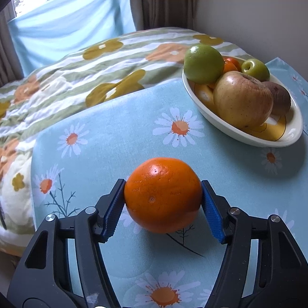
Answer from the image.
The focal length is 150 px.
| spatial distance the bowl @ (247,139) to the large orange @ (163,194) | 10 centimetres |
| farther item, the flowered quilt @ (45,94) vs pixel (124,44) | pixel (124,44) |
| lens-to-pixel (186,227) distance | 12 centimetres |
| line length pixel (150,118) to the flowered quilt @ (45,94) | 71 centimetres |
| more remote of the large orange @ (163,194) and the bowl @ (247,139) | the bowl |
| point-to-point distance pixel (110,84)–pixel (49,111) | 30 centimetres |
